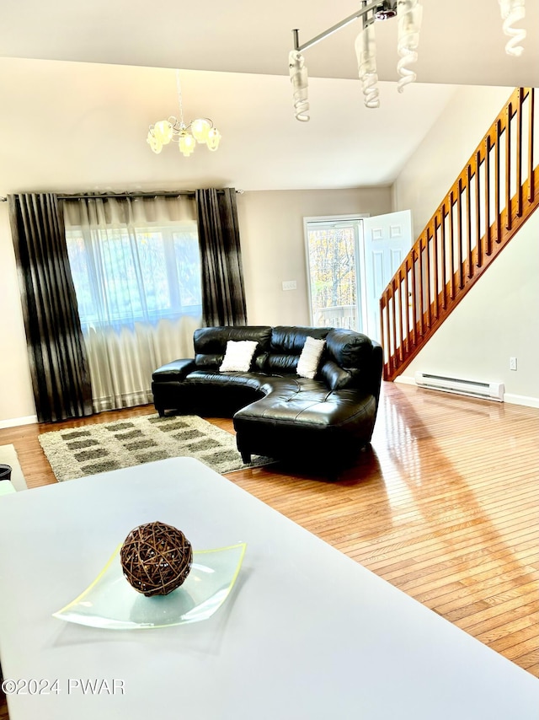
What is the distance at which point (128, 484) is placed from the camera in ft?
5.84

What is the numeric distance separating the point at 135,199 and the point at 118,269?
0.83m

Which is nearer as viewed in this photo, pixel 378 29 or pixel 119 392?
pixel 378 29

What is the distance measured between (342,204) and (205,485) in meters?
6.69

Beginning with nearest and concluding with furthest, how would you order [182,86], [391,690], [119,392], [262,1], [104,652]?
[391,690]
[104,652]
[262,1]
[182,86]
[119,392]

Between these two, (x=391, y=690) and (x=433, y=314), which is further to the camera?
(x=433, y=314)

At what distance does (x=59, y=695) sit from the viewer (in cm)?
89

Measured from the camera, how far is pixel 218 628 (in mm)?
1019

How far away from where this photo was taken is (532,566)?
102 inches

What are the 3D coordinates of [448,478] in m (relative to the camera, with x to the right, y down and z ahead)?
(1.17, 0.77, 3.71)

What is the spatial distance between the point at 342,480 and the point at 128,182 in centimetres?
425

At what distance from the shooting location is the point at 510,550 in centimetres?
274

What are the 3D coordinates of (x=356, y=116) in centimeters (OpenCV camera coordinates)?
(96, -266, 623)

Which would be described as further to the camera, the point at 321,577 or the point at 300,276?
the point at 300,276

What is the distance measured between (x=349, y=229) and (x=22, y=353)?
15.3 ft

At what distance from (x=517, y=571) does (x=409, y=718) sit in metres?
2.06

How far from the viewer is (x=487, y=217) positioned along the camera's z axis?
5332 mm

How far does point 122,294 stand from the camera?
6547 mm

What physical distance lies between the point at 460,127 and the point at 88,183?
4.21 meters

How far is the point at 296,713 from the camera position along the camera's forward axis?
802 mm

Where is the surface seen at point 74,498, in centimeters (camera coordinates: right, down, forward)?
(-58, 41, 169)

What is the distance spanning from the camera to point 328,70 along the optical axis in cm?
283

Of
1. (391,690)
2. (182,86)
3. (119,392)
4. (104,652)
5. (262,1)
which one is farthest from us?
(119,392)
